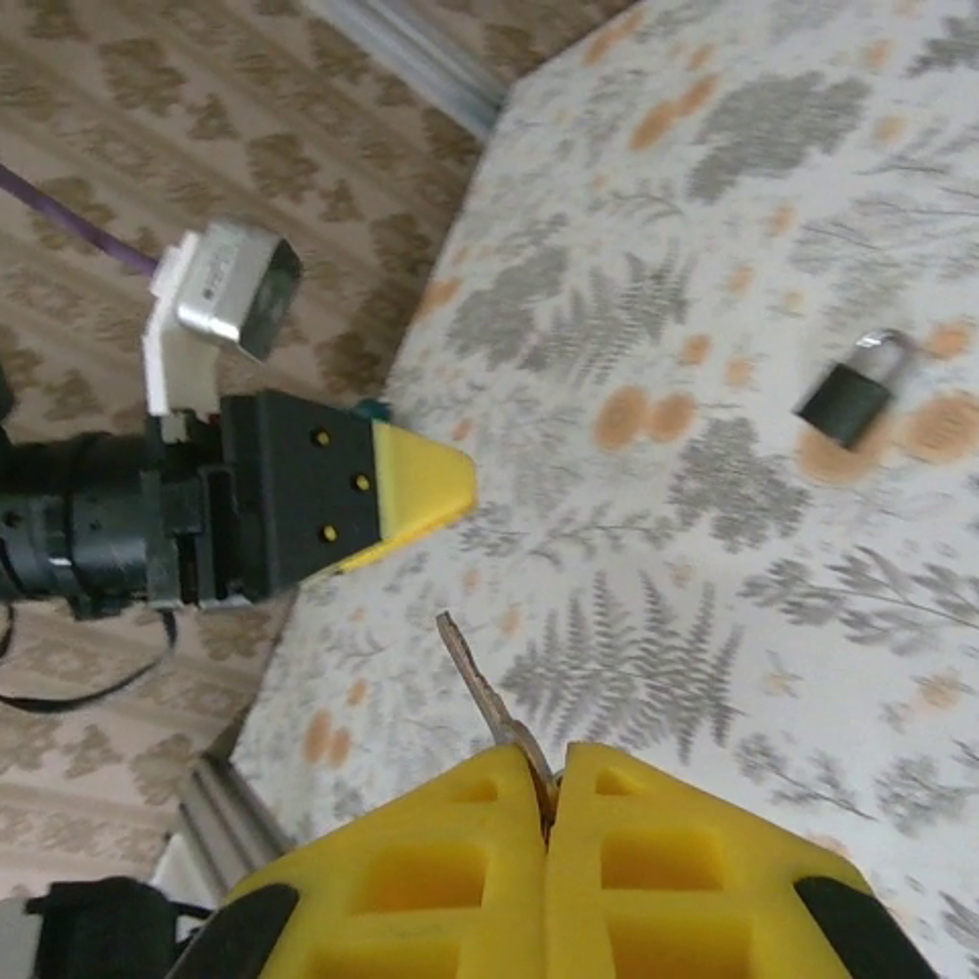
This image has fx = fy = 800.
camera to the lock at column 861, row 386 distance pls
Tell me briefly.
Around 12.4 inches.
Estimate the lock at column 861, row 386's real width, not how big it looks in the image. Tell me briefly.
Something like 1.0 inches.
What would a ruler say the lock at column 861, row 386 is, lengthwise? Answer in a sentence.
That's around 2.1 inches.
